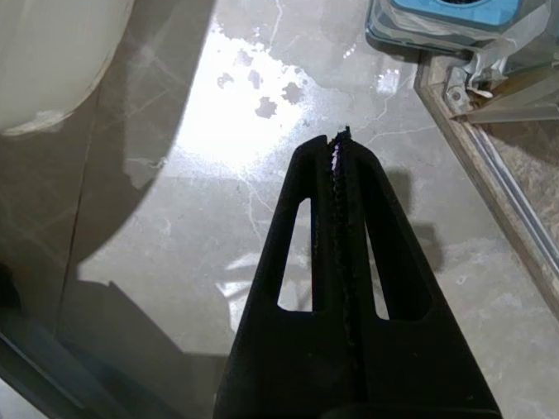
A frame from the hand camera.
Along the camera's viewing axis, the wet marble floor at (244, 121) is 577 mm out.
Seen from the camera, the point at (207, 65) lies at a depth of 572 mm.
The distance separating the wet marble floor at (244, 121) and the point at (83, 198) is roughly 199 mm.
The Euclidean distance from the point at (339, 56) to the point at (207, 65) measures 145 mm.
